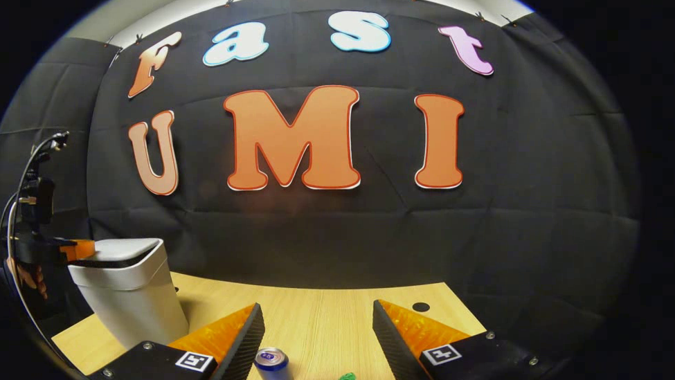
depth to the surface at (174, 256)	61 cm
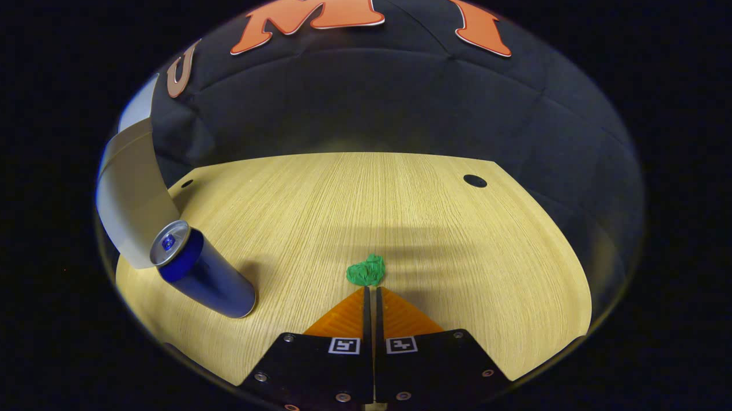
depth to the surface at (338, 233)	23 cm
